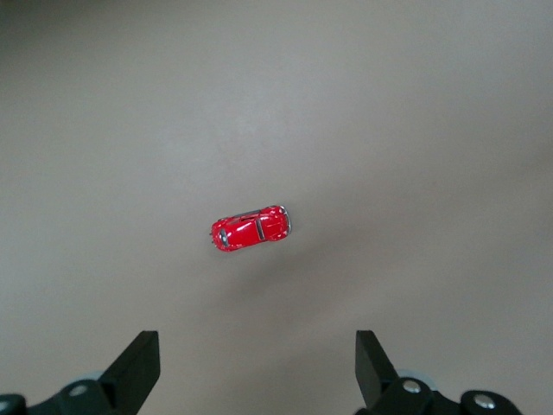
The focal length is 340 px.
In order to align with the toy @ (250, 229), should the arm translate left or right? Left.
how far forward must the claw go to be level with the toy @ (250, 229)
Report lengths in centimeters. 28.6 centimeters.
